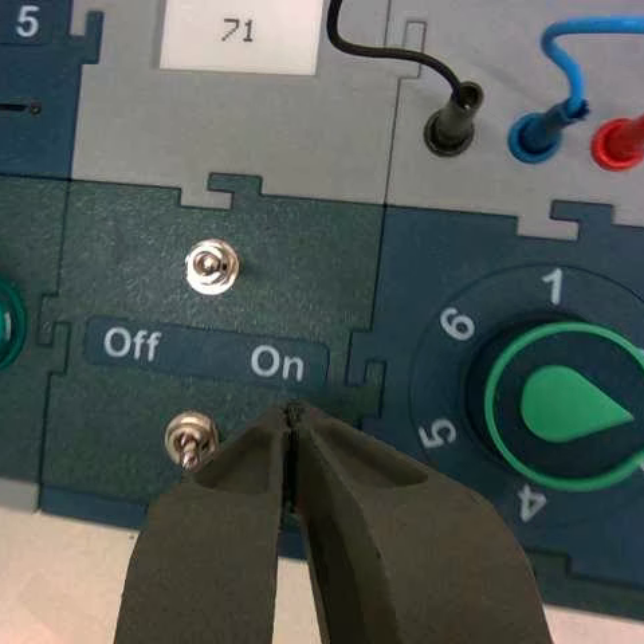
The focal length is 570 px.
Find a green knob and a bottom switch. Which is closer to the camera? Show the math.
Green knob: at (578, 407), depth ≈ 14.1 cm
Bottom switch: at (191, 440), depth ≈ 17.5 cm
Comparison: 14.1 < 17.5
Closer: green knob
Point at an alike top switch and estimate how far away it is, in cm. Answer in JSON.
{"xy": [211, 269], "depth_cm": 17.4}
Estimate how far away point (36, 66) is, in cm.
18.4
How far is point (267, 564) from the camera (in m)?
0.070
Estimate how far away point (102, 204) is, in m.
0.182
